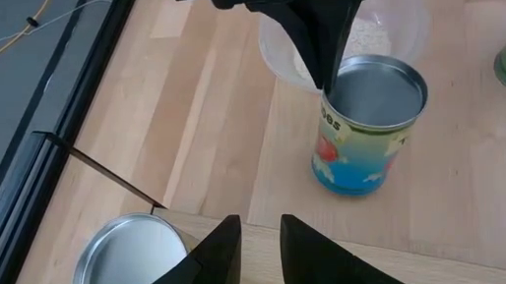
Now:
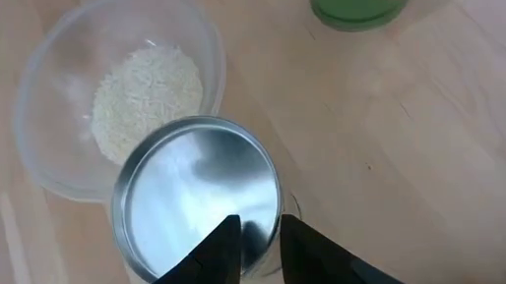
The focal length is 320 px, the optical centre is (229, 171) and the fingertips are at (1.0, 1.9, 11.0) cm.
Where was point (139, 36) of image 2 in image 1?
[371, 9]
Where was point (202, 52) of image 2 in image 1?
[403, 42]
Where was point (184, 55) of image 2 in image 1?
[387, 38]
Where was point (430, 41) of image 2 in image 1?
out of view
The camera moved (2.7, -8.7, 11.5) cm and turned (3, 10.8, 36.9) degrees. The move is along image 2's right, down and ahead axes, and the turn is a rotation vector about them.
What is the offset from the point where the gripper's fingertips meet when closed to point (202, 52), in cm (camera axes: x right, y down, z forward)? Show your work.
Same point in image 1: (403, 42)
Lens distortion: small, but there's too little parallax to triangulate reliably
Depth by eye ≈ 21.7 cm
Right of the camera = (x − centre x) × depth ÷ focal length = (202 − 229) × 21.7 ÷ 320 = -1.8 cm
Down from the camera = (y − centre y) × depth ÷ focal length = (52 − 171) × 21.7 ÷ 320 = -8.1 cm
From the fingertips = (right, down, depth) − fingertips = (-1.8, -8.1, 21.7) − (1.0, 1.9, 11.0) = (-2.8, -10.0, 10.7) cm
If I closed now, would that point be between the fingertips? no
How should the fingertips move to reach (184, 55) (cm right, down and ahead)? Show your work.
Same point in image 1: (387, 38)
Lens distortion: small
Without the rotation = (387, 38) rotated by (-3, -10.8, -36.9) degrees = (223, 17)
Parallax in x = 223 − 184 = 39 px
Pixels from centre = 223 − 229 = -6 px
Depth = (focal length × move right − pixels from centre × move ahead) ÷ parallax = (320 × 2.7 − (-6) × 11.5) ÷ 39 = (864 − (-69)) ÷ 39 = 933 ÷ 39 = 23.9 cm
Right of the camera = (x − centre x) × depth ÷ focal length = (184 − 229) × 23.9 ÷ 320 = -3.4 cm
Down from the camera = (y − centre y) × depth ÷ focal length = (55 − 171) × 23.9 ÷ 320 = -8.7 cm
From the fingertips = (right, down, depth) − fingertips = (-3.4, -8.7, 23.9) − (1.0, 1.9, 11.0) = (-4.4, -10.6, 12.9) cm
If I closed now, would that point be between the fingertips? no
